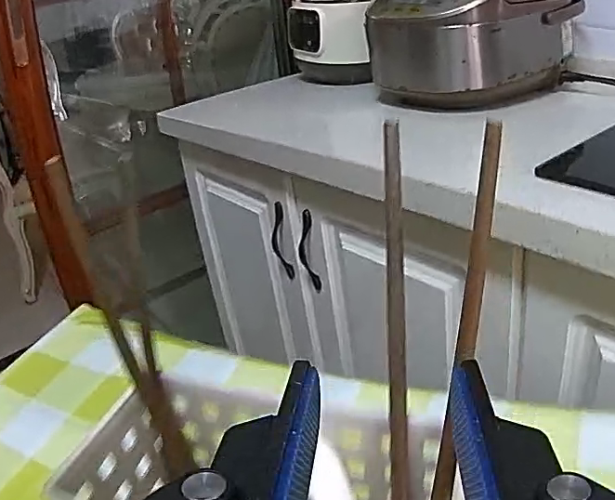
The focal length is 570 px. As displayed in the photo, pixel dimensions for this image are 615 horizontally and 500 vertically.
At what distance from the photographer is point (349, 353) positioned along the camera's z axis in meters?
0.89

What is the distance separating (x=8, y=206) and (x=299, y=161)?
1778 millimetres

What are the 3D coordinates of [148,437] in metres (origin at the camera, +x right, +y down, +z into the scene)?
(-0.074, 0.084, 0.245)

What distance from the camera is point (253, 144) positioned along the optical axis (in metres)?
0.82

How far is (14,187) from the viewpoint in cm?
205.7

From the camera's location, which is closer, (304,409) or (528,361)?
(304,409)

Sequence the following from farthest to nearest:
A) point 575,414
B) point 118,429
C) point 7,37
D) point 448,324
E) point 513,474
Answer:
1. point 7,37
2. point 448,324
3. point 575,414
4. point 118,429
5. point 513,474

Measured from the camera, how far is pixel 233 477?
0.09m

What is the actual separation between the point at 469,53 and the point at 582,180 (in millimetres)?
308

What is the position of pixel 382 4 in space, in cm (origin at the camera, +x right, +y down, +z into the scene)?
(10.5, -36.7, 79.9)

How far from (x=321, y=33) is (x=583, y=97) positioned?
47.9 centimetres

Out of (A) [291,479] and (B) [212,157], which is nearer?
(A) [291,479]

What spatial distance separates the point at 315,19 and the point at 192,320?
831 millimetres

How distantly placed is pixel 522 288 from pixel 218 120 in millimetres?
595

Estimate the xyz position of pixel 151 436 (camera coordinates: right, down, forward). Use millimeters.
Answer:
(-73, 84, 247)

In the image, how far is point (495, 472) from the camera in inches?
3.31

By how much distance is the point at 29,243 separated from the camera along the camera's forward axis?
217.5 cm

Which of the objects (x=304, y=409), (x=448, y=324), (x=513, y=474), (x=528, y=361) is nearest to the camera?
(x=513, y=474)

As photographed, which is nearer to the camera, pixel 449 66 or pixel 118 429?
pixel 118 429

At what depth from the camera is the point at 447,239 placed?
0.60 m

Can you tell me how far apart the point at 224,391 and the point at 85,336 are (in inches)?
14.70

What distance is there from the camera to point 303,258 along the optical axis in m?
0.85

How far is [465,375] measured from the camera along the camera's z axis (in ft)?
0.38
